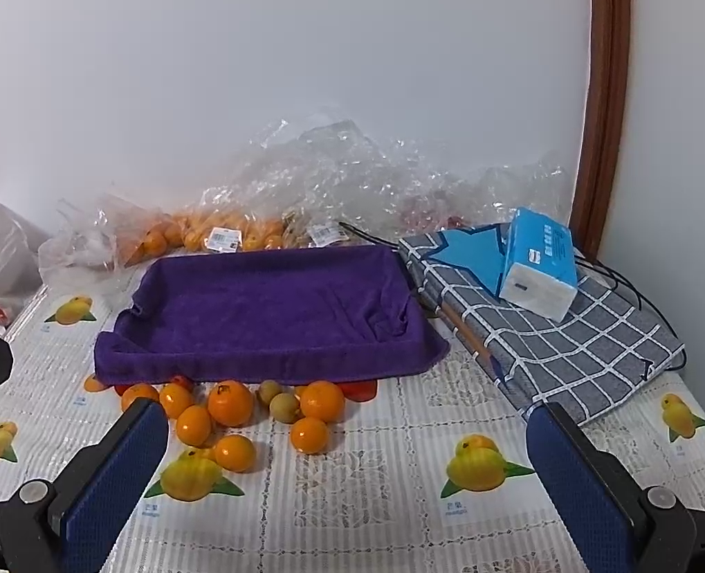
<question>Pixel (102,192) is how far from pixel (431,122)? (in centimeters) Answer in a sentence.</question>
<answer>As the crow flies, pixel (431,122) to pixel (102,192) is 60.0 cm.</answer>
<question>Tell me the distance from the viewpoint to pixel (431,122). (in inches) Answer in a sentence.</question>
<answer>From the lens, pixel (431,122) is about 25.9 in away.</answer>
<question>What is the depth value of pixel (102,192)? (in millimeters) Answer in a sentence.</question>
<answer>Pixel (102,192) lies at roughly 679 mm from the camera.</answer>
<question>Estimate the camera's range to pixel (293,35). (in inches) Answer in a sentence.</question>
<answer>Relative to the camera, pixel (293,35) sits at a depth of 22.6 in.</answer>
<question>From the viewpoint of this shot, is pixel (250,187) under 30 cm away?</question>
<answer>No</answer>
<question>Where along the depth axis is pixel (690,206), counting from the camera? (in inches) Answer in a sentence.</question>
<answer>The z-distance from the camera to pixel (690,206) is 18.8 in.</answer>
